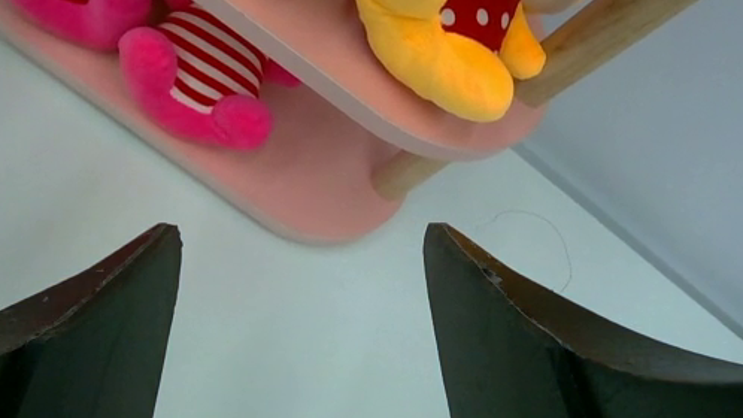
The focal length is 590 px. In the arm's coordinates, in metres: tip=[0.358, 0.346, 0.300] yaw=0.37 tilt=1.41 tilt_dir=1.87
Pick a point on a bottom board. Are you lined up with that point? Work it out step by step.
Bottom board: at (302, 187)
Spot straight below the gripper: (130, 387)
Gap right in the picture ≈ 0.102 m
Gap up in the picture ≈ 0.147 m
Picture right, in the arm's axes = (cos(yaw), sin(yaw)) = (cos(0.37), sin(0.37)) = (0.932, 0.362)
Picture up, in the arm's axes = (-sin(yaw), cos(yaw)) = (-0.362, 0.932)
Move = gap right × picture right + gap up × picture up = 0.102 × (0.932, 0.362) + 0.147 × (-0.362, 0.932) = (0.042, 0.174) m
New position = tip + move = (0.358, 0.346) + (0.042, 0.174) = (0.400, 0.520) m
Length of the move = √(0.042² + 0.174²) = 0.179 m
Lined up (within 0.02 m)? 0.179 ≥ 0.02, so no
